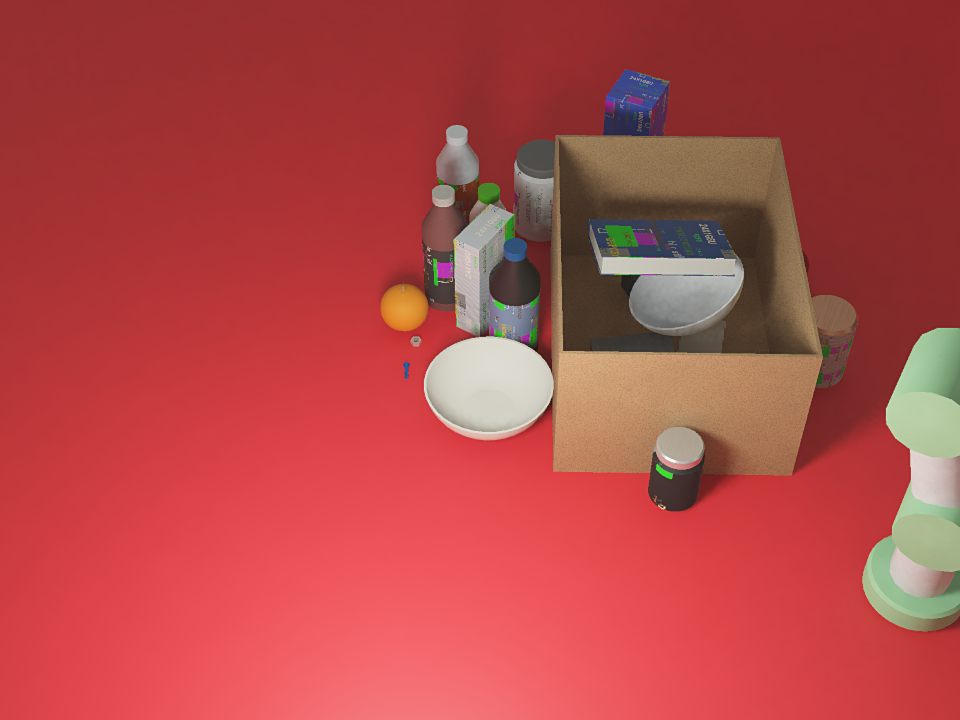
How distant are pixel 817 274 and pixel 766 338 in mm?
159

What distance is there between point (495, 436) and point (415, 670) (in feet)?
1.046

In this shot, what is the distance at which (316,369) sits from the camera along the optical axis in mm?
1838

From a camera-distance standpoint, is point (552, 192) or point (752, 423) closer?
point (752, 423)

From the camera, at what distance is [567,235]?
195.3 centimetres

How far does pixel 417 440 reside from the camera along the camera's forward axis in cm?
175.3

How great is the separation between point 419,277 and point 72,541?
0.613 metres

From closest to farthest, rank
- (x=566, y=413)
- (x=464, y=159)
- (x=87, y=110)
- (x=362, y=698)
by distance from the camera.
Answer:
1. (x=362, y=698)
2. (x=566, y=413)
3. (x=464, y=159)
4. (x=87, y=110)

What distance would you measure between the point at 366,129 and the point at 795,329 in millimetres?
836

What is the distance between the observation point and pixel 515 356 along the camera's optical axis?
1.803m

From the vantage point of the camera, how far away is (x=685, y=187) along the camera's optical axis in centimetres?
188.1

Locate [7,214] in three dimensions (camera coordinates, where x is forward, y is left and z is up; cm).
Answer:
(205.5, 71.5, 22.0)

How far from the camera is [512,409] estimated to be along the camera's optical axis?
5.847 feet

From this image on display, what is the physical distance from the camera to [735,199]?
6.217 ft

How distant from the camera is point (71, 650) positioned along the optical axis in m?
1.548

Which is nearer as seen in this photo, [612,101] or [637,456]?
[637,456]

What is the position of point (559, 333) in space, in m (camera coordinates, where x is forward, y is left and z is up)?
(1.576, -0.092, 0.031)

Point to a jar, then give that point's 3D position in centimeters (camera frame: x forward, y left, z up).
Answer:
(676, 469), at (161.2, -23.3, -13.0)
